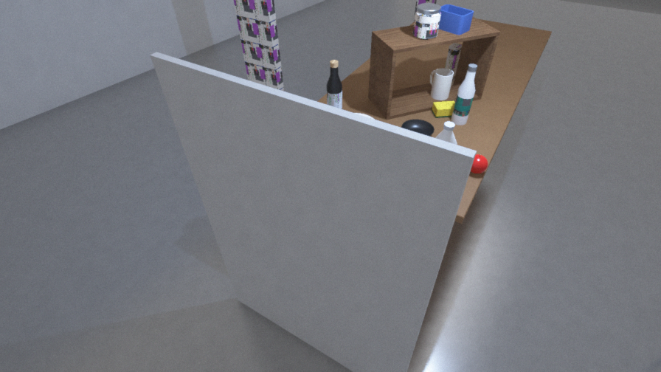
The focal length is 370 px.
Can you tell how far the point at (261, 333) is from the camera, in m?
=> Looks like 1.53m.
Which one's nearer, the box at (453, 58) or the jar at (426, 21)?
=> The nearer one is the jar.
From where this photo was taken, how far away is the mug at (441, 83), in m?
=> About 1.52m from the camera.
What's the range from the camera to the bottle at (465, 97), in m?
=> Around 1.38m.
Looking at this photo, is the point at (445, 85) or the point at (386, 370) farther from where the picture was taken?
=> The point at (445, 85) is farther.
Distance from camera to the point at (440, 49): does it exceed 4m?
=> No
